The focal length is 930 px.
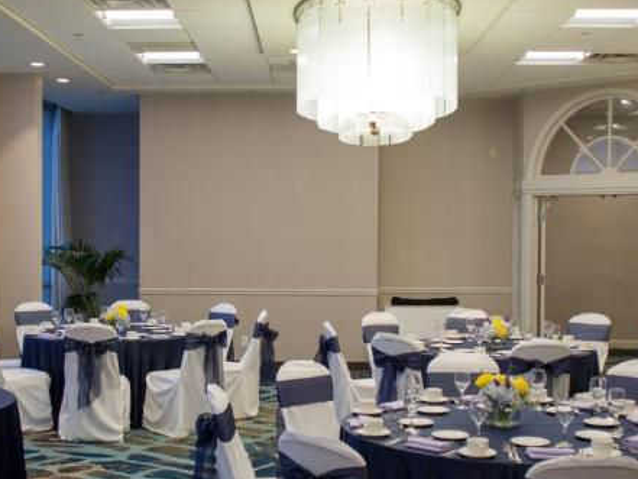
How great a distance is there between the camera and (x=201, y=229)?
11.7 metres

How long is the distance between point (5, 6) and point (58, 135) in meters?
5.99

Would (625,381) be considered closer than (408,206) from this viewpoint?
Yes

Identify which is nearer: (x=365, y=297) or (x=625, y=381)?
(x=625, y=381)

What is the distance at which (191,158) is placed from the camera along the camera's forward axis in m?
11.7

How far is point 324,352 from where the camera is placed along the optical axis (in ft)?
25.3

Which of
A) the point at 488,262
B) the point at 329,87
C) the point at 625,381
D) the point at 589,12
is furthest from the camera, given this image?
the point at 488,262

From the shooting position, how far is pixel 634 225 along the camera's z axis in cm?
1437

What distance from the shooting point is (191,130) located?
11697 mm

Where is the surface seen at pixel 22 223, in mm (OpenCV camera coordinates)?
(-3298, -175, 10162)

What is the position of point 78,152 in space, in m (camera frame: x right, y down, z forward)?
(-3.64, -1.31, 13.93)

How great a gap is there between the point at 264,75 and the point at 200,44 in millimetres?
1709

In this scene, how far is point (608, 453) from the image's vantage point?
3771 millimetres

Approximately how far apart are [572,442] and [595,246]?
1090 centimetres

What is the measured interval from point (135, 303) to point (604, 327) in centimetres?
476

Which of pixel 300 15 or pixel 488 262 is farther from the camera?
pixel 488 262

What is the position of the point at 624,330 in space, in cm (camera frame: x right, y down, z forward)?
(461, 139, 1419)

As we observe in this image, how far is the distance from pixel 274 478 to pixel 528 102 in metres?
7.73

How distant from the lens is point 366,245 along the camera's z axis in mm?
11645

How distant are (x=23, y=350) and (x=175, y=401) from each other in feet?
5.27

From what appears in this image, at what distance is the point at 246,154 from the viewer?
38.3 ft

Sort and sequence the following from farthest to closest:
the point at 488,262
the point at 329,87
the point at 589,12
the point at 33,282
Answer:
the point at 488,262, the point at 33,282, the point at 589,12, the point at 329,87

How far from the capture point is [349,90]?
6.34 m
